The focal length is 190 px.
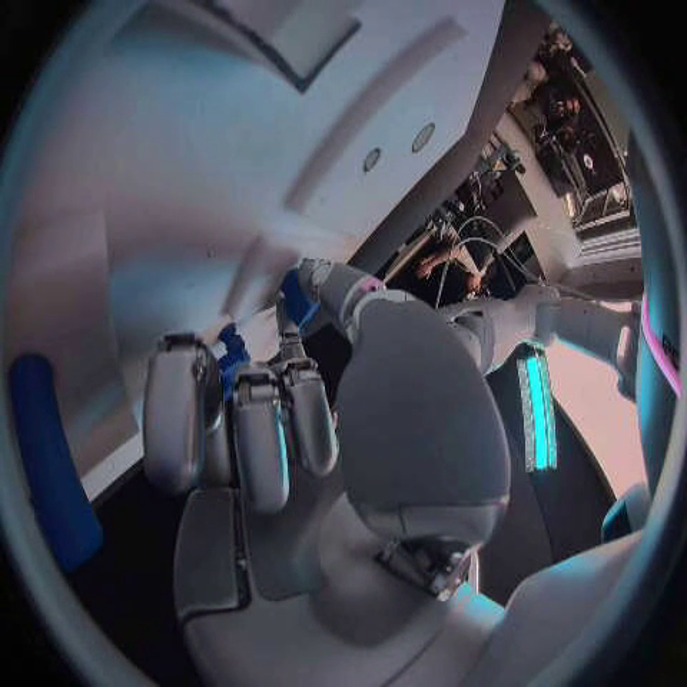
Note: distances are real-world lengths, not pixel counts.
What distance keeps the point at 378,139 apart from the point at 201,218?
0.085 meters

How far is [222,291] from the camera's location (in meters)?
0.089

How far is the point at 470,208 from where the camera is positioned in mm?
583

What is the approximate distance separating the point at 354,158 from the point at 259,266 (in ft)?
0.221

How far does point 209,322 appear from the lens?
0.099m

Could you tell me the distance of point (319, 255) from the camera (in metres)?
0.145

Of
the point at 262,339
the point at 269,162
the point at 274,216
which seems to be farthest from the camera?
the point at 262,339

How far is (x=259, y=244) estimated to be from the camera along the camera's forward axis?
3.38 inches

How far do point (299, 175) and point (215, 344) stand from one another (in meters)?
0.109

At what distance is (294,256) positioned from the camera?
0.120m

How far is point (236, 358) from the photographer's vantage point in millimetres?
124

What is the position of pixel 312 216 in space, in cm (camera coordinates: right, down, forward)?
(-1.4, -5.6, 9.8)

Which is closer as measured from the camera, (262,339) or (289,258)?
(289,258)

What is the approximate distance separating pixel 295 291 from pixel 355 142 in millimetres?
76

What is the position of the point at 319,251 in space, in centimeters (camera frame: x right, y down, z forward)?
(-1.4, -5.7, 14.0)

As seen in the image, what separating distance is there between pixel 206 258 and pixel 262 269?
0.132 feet

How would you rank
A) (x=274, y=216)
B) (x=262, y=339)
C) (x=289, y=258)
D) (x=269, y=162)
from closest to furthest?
1. (x=269, y=162)
2. (x=274, y=216)
3. (x=289, y=258)
4. (x=262, y=339)

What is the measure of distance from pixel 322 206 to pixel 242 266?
0.050 meters

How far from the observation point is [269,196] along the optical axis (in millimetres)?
68

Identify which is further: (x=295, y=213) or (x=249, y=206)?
(x=295, y=213)

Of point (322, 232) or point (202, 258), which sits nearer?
point (202, 258)

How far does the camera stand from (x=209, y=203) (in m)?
0.049

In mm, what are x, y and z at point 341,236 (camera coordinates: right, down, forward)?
(2, -70, 148)
